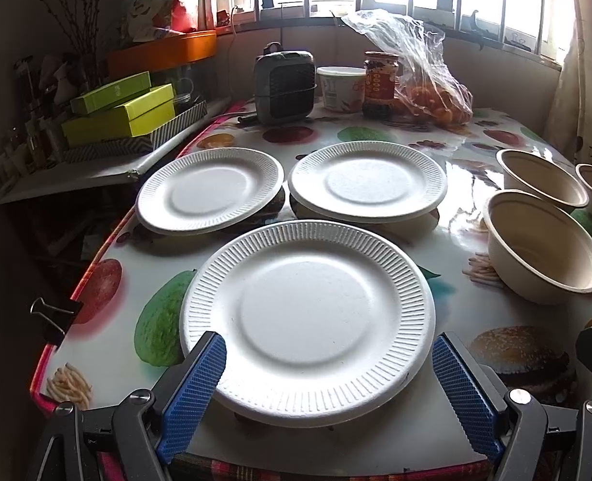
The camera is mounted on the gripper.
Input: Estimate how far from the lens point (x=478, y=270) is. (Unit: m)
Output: roughly 0.215 meters
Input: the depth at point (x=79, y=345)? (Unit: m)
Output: roughly 0.188 meters
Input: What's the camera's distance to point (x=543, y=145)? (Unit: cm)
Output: roughly 44.1 centimeters
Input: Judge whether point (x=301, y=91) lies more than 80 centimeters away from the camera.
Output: nope
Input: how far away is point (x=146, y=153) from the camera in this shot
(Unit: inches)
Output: roughly 19.6 inches
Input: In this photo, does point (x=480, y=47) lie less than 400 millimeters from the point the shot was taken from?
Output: nope
